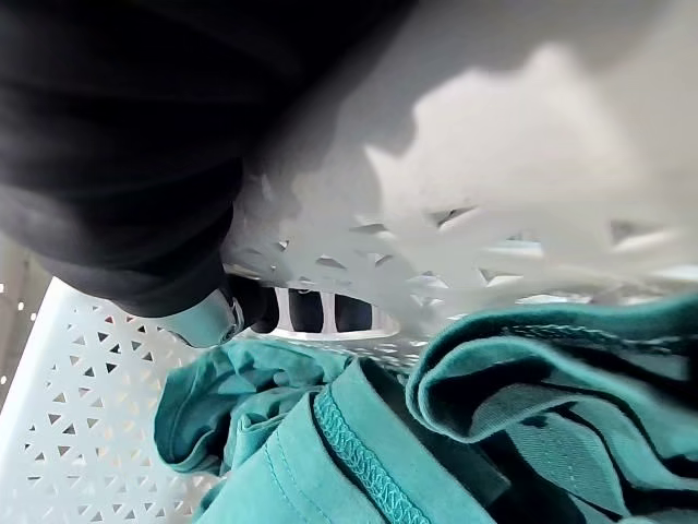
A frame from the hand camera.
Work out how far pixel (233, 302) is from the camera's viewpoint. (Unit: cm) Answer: It's 10.5 centimetres away.
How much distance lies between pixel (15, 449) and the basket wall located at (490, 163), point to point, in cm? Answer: Roughly 22.5 centimetres in a straight line.
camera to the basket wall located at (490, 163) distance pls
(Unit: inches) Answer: Somewhere near 1.8 inches.
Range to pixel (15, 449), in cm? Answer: 15.2 centimetres or so.
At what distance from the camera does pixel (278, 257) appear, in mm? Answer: Depth: 85 millimetres.
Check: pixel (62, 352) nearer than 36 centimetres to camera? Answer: yes
